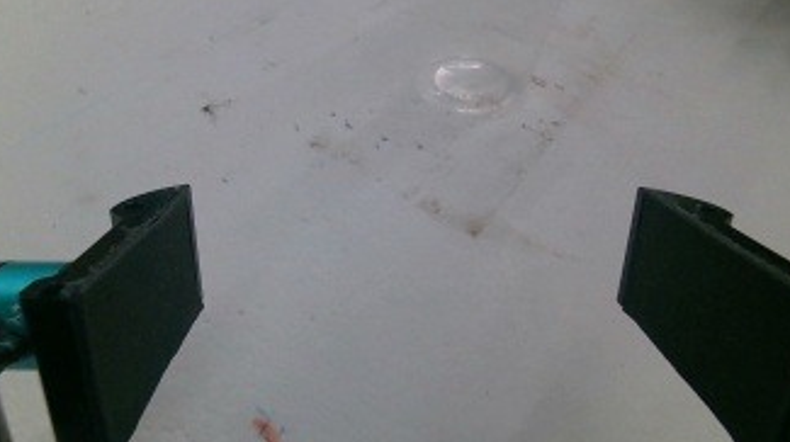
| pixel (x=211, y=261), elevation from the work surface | 0.0 cm |
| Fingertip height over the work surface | 4.8 cm |
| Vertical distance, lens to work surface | 13.5 cm |
